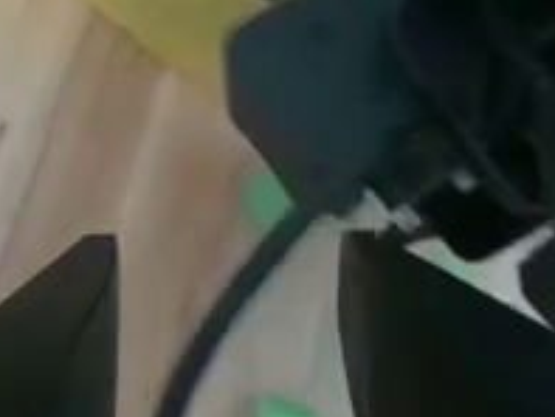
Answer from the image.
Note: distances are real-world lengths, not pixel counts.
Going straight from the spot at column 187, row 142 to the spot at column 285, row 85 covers 13 cm.
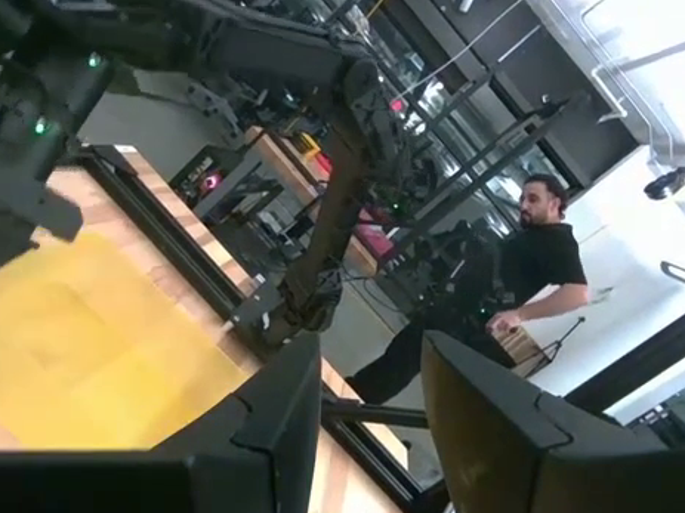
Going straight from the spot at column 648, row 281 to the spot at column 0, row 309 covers 504 cm.
